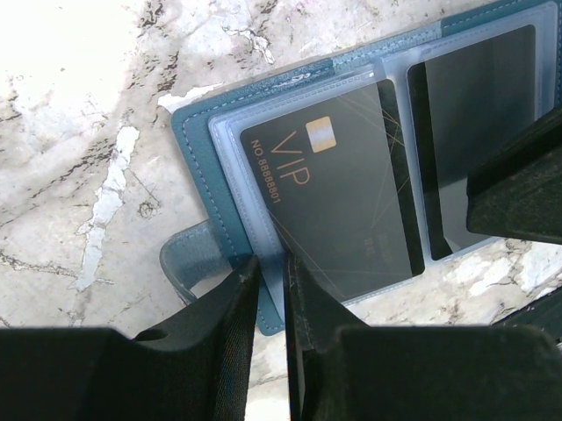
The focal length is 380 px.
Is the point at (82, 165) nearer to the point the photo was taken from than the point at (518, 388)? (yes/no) No
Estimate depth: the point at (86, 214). Estimated at 13.1cm.
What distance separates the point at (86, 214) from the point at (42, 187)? It's about 1.6cm.
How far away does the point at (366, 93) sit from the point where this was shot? About 13.6cm.
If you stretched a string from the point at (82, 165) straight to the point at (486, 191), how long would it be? I'd say 13.3cm.
